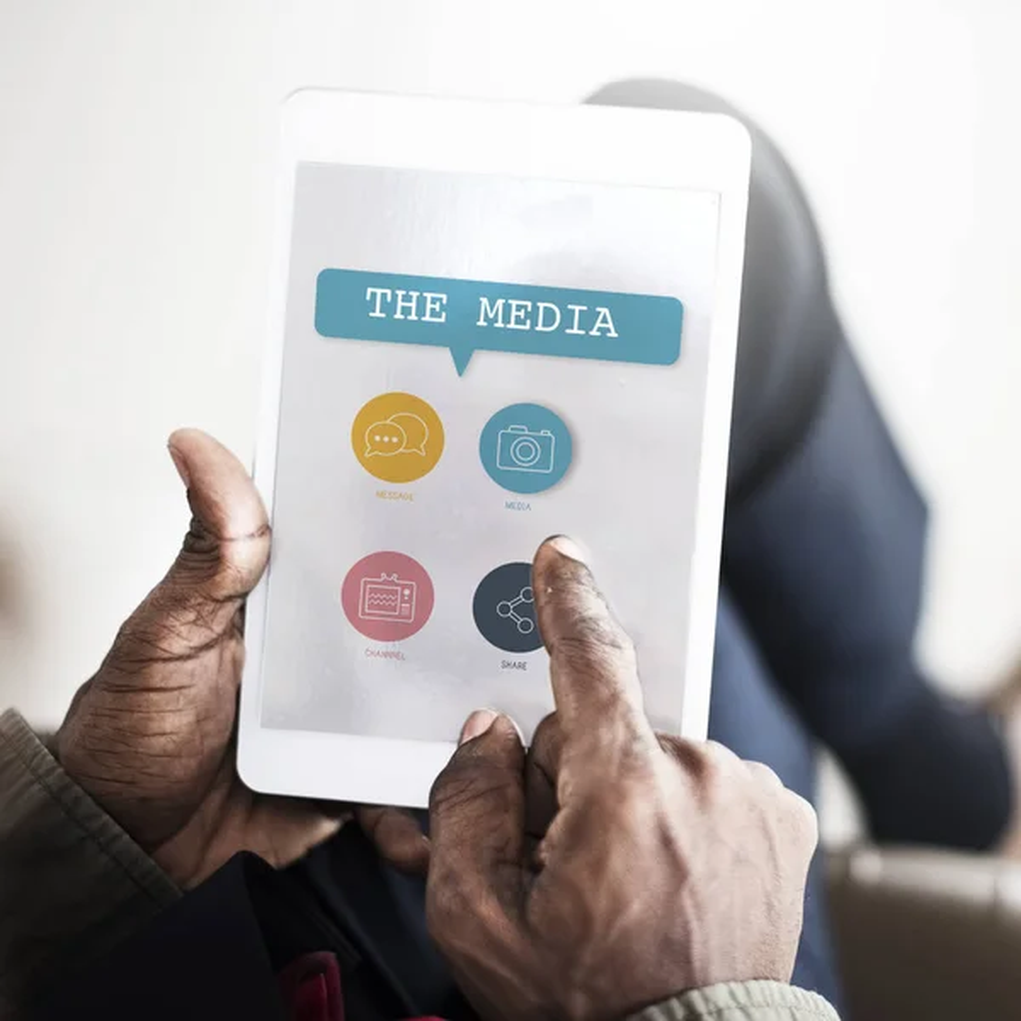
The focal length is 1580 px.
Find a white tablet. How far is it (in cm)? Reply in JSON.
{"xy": [484, 417], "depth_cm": 45.2}
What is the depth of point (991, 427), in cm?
46.8
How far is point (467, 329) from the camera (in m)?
0.448
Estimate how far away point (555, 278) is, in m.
0.444
